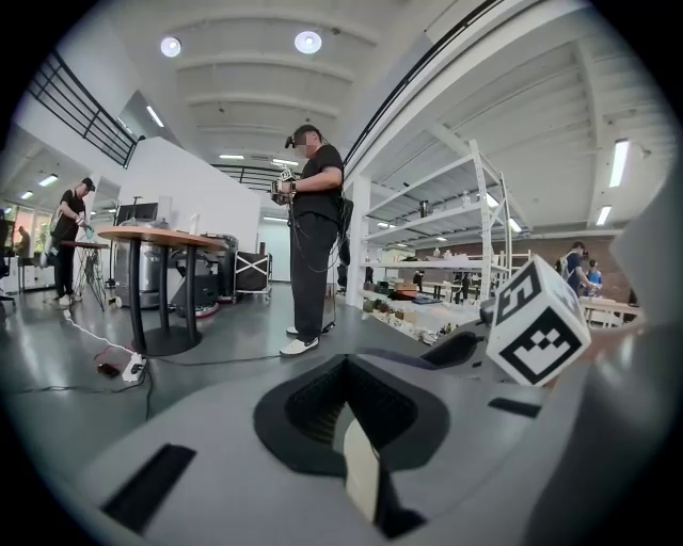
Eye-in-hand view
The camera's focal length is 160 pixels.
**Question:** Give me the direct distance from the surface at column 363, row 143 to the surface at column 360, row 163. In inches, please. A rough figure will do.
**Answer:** 15 inches

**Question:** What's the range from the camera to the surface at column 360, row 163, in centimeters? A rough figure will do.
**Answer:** 259 centimeters

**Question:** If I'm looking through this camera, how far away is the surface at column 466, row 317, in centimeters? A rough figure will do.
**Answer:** 106 centimeters

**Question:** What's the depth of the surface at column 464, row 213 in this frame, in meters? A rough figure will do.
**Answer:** 1.06 meters

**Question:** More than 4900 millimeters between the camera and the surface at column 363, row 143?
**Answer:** Nope

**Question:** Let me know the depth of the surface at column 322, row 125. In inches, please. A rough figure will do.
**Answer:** 167 inches

